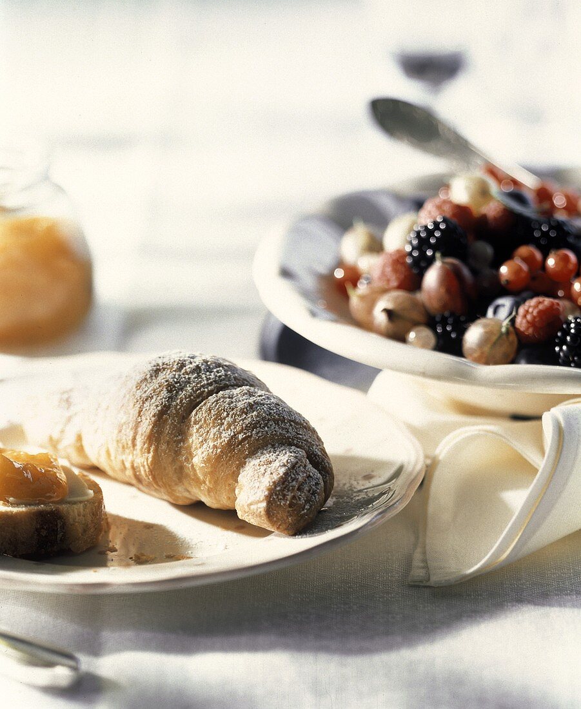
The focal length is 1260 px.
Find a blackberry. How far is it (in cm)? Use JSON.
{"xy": [434, 243], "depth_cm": 59.1}
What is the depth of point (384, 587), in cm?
47.1
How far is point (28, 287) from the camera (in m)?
0.630
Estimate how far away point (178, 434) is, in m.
0.499
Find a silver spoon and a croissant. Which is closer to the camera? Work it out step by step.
Silver spoon: pixel (438, 138), depth: about 68.2 cm
Croissant: pixel (191, 437), depth: about 49.5 cm
Compare the depths: 49.5 < 68.2
Closer: croissant
